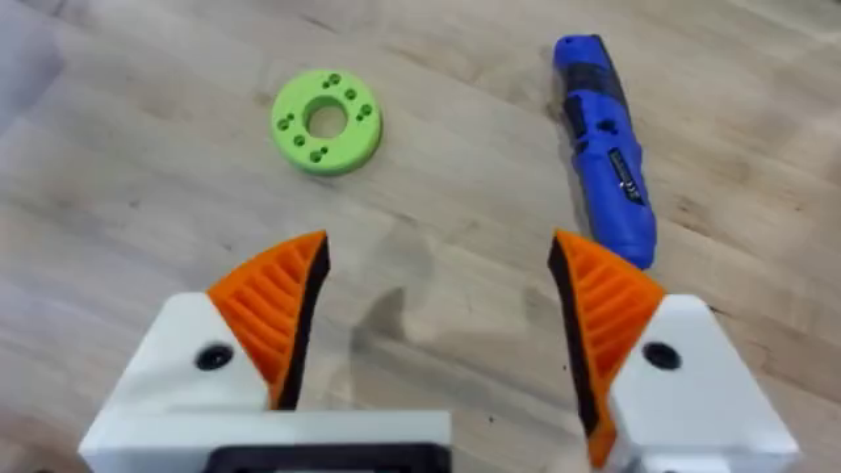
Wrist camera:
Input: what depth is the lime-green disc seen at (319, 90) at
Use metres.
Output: 0.397 metres
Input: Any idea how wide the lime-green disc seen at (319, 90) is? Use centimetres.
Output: 9.0 centimetres
